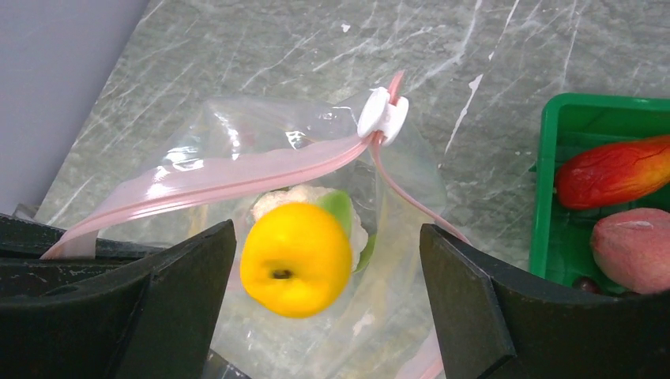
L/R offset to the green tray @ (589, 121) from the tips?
About 243 mm right.
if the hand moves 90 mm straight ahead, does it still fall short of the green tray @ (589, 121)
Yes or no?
yes
